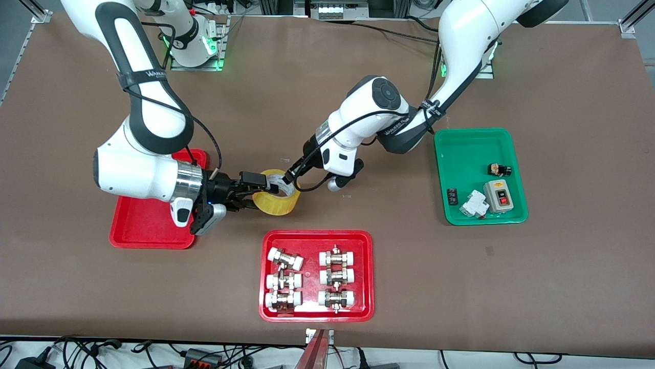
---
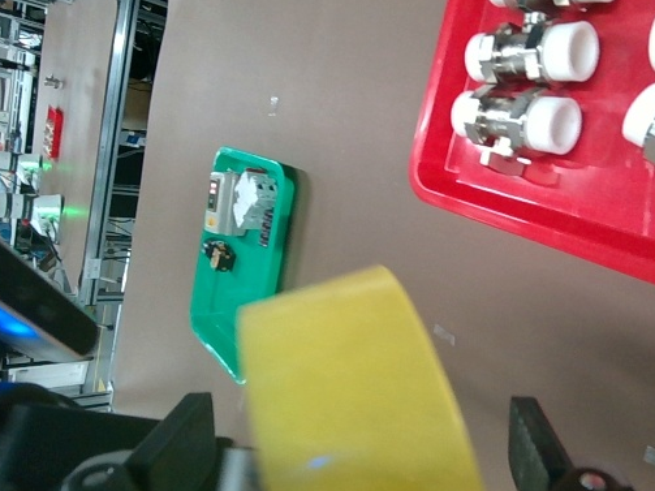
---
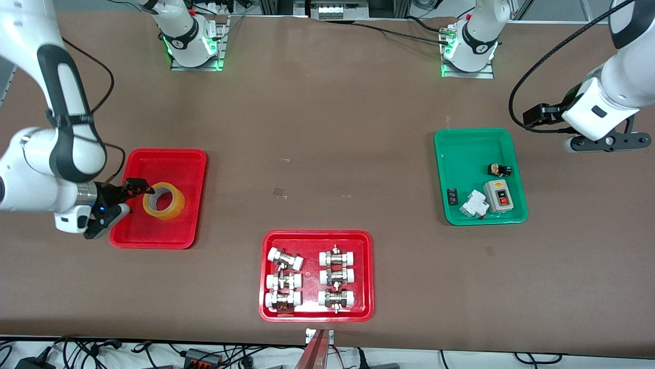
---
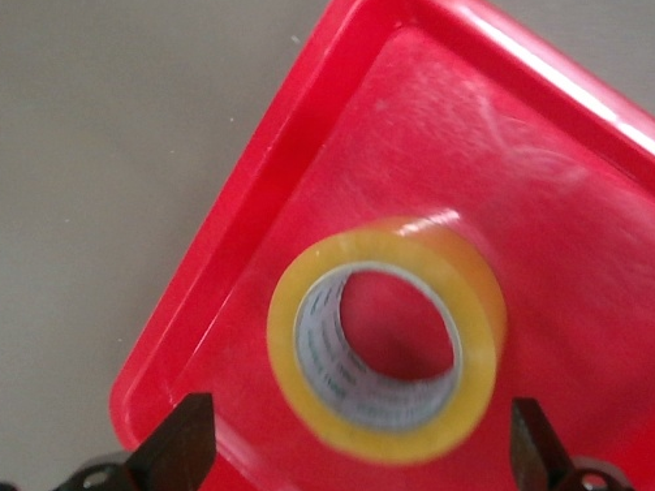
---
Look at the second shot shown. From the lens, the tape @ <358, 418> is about 14.1 cm away.
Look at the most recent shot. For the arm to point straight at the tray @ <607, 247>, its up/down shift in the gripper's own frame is 3.9 cm up.
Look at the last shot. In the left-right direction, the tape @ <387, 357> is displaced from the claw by 0.5 cm to the right.
